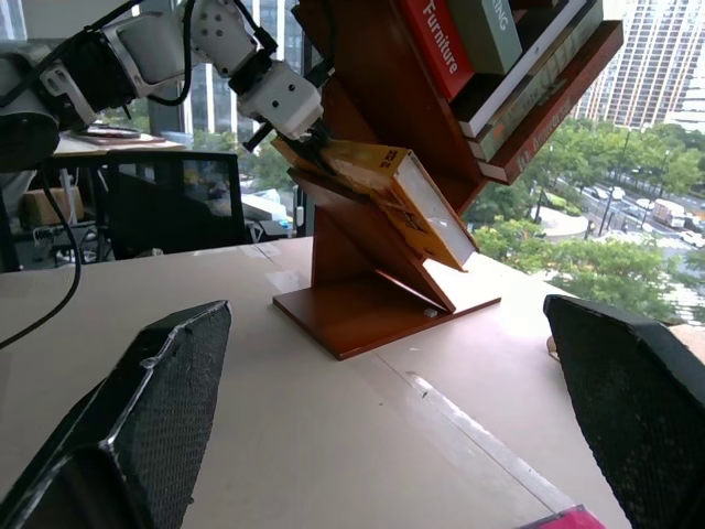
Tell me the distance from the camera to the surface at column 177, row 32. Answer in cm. 35.2 cm
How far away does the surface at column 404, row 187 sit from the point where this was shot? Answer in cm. 37.4 cm
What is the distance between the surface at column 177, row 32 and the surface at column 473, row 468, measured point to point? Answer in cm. 42.4 cm
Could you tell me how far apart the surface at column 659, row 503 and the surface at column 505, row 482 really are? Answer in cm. 30.3 cm
